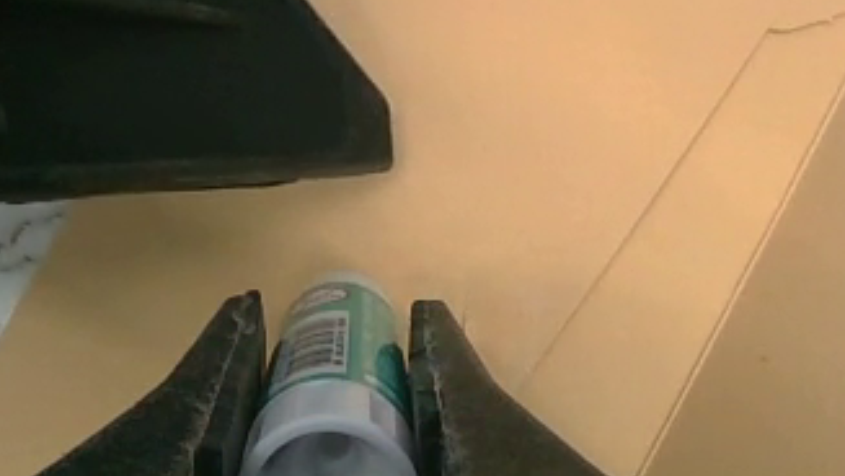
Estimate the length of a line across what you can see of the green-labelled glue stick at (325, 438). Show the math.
Physical size ≈ 1.8 cm
Edge pixels: (246, 438), (412, 438)
Size in pixels = 412 - 246 = 166 px
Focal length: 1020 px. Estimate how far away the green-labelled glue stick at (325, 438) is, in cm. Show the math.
Depth = focal length * physical size / size in pixels = 1020 * 1.8 / 166 = 11.1 cm
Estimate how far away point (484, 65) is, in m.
0.18
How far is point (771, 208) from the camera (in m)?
0.18
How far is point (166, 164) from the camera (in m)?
0.13
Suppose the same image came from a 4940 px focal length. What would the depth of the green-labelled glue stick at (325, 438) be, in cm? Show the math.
Depth = focal length * physical size / size in pixels = 4940 * 1.8 / 166 = 53.6 cm
